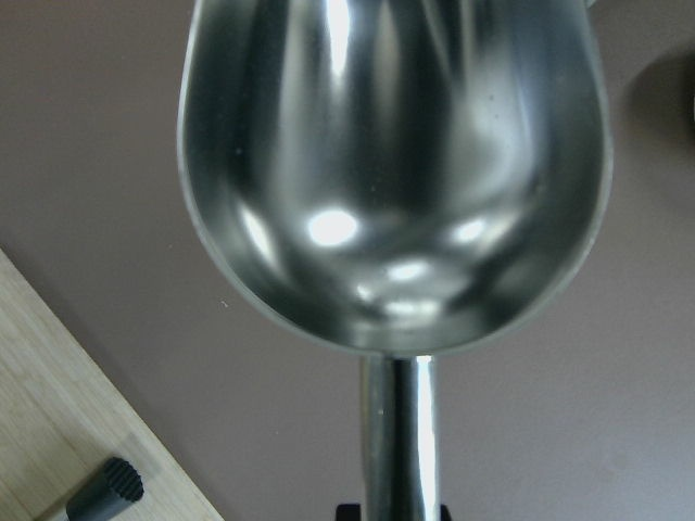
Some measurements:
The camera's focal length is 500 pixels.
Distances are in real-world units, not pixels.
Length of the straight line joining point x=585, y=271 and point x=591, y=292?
1.6 cm.
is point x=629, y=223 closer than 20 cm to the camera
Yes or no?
No.
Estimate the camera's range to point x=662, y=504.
36.9 cm.
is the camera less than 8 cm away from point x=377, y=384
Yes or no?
No.
